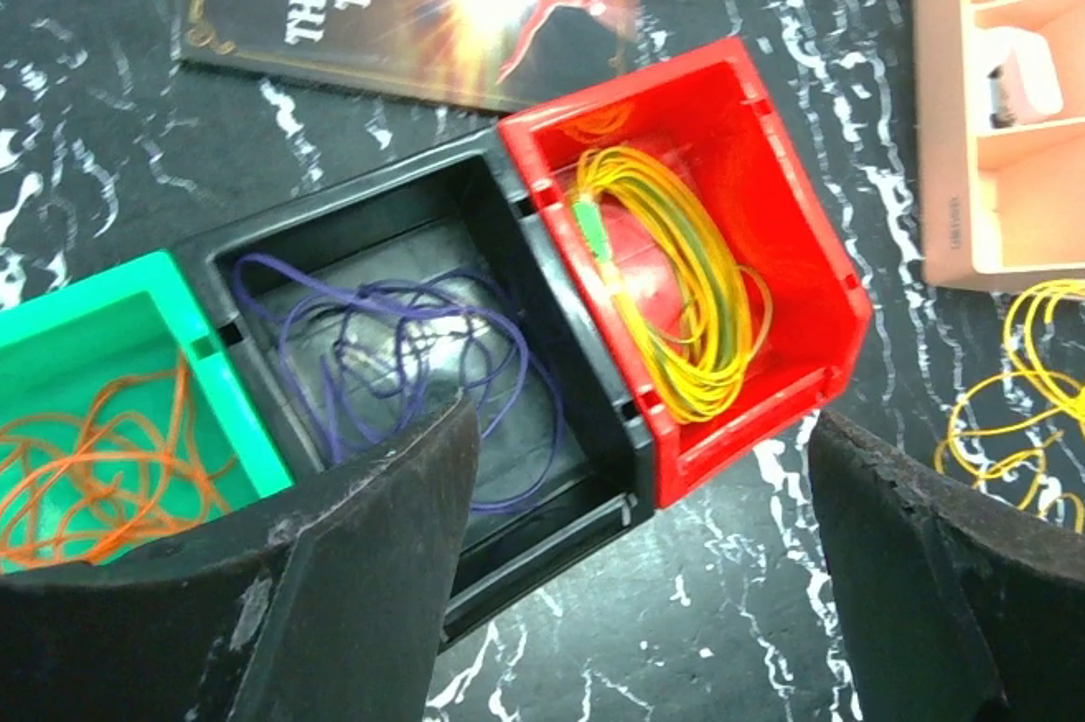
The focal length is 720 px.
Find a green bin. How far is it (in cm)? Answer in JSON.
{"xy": [61, 302], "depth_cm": 22.1}
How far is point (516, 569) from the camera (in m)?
0.292
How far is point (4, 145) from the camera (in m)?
0.284
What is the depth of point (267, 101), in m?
0.320
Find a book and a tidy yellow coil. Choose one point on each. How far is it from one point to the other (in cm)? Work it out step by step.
Book: pixel (408, 5), depth ≈ 33.8 cm
Tidy yellow coil: pixel (693, 297), depth ≈ 37.5 cm
Difference in the image plane ≈ 19.5 cm
Depth difference = 37.5 - 33.8 = 3.7 cm
Total distance = √(difference in the image plane² + depth difference²) = √(19.5² + 3.7²) = 19.8 cm
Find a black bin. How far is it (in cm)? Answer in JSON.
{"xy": [358, 211], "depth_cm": 26.7}
